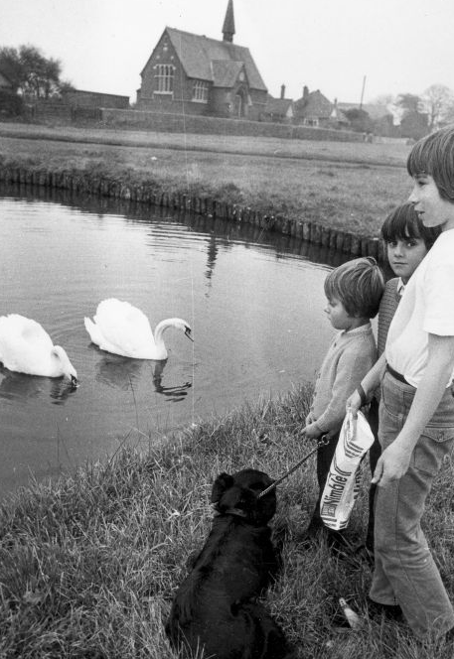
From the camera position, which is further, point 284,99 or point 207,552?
point 284,99

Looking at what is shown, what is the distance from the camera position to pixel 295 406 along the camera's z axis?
15.8 ft

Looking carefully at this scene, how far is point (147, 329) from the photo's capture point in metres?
6.54

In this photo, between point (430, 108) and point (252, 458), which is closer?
point (252, 458)

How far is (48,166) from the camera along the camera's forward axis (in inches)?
378

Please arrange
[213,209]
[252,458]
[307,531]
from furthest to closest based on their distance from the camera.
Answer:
[213,209] → [252,458] → [307,531]

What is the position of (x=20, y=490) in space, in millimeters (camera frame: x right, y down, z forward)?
(-1202, 938, 3679)

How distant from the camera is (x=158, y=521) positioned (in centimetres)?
316

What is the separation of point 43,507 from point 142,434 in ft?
4.89

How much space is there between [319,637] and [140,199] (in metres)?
7.85

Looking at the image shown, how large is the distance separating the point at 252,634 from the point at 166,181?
7.59m

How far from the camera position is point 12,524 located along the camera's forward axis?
127 inches

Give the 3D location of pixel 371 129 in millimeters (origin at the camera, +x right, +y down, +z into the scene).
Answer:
(2681, -3726, 11655)

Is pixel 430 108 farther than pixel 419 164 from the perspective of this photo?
Yes

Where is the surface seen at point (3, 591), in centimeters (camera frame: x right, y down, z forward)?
(-92, 108, 262)

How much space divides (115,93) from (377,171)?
32.8 feet

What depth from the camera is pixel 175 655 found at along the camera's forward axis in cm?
227

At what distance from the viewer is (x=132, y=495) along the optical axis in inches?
134

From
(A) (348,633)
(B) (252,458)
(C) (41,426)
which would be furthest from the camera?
(C) (41,426)

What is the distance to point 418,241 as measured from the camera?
2.60 metres

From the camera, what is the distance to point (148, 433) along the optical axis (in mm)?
4737

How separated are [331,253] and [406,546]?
7937 mm

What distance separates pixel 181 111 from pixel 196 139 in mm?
1750
